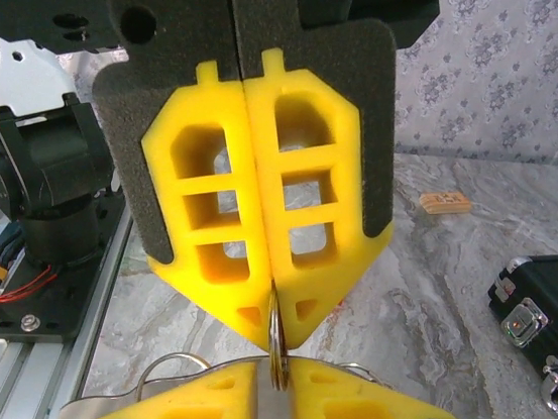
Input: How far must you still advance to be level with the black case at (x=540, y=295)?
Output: 0.201 metres
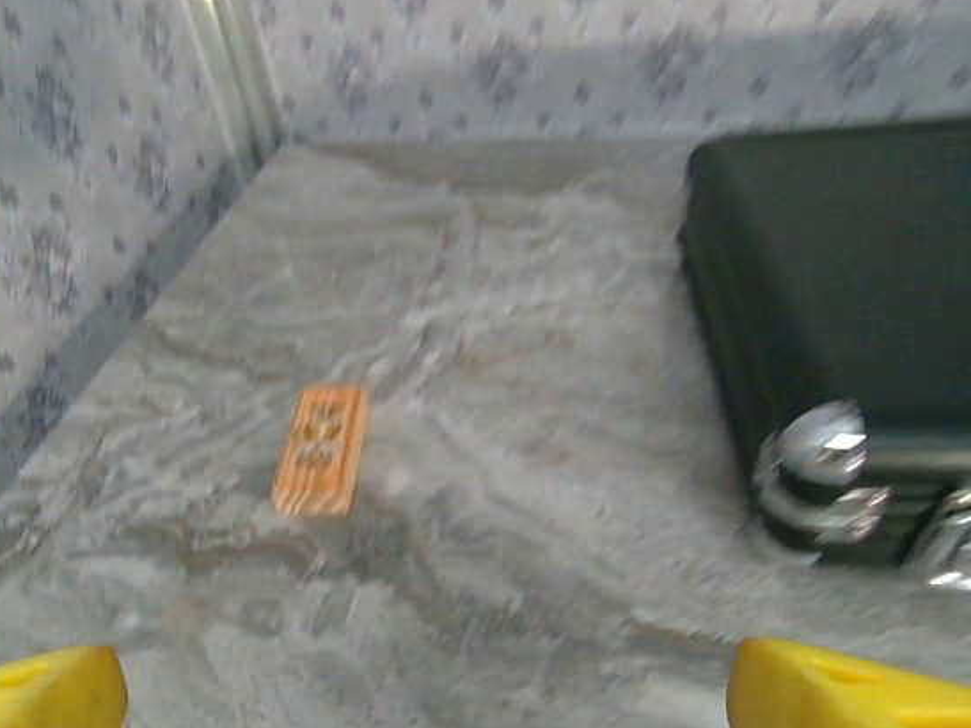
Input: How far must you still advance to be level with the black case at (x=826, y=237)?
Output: 0.187 metres
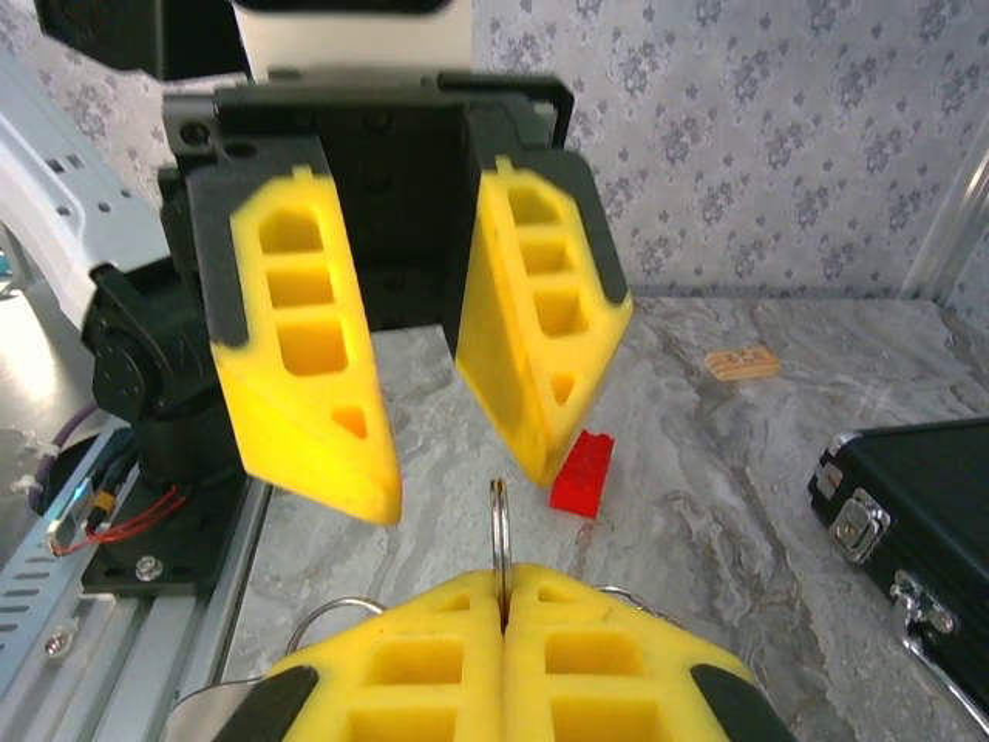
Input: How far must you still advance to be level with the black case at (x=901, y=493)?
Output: 0.205 metres
